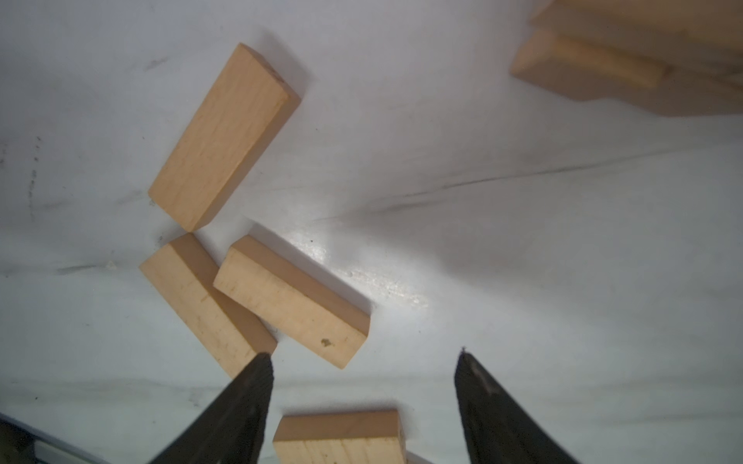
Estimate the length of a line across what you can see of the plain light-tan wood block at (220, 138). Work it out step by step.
True size ~ 7.6 cm
Endpoints: (167, 212), (272, 69)
Size in the image = sqrt((272 - 167)**2 + (212 - 69)**2) = 177 px
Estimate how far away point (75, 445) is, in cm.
20.5
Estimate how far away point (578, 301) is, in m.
0.118
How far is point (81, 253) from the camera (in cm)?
15.0
